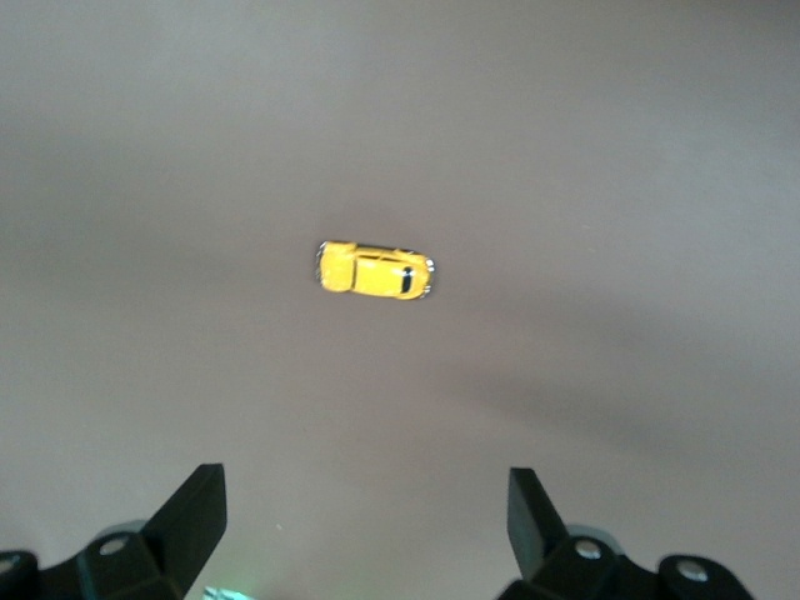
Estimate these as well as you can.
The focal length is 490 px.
Question: will need to grip the yellow beetle car, how wide is it
Report lengths in centimetres. Roughly is fine.
Answer: 5 centimetres

Question: Give me the depth of the yellow beetle car. Report lengths in centimetres. Roughly is fine.
Answer: 44 centimetres

Question: The yellow beetle car, length end to end, in centimetres? Roughly is fine.
Answer: 11 centimetres

